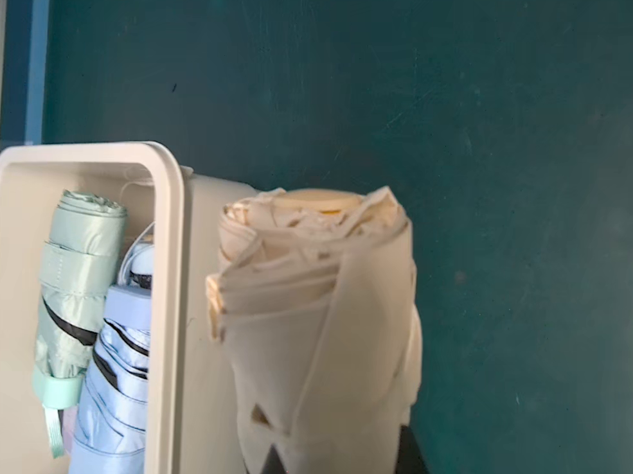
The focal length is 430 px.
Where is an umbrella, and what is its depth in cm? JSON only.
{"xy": [87, 220], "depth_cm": 32.4}
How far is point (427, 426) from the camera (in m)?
0.32
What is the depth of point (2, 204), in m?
0.34
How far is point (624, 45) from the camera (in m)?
0.26
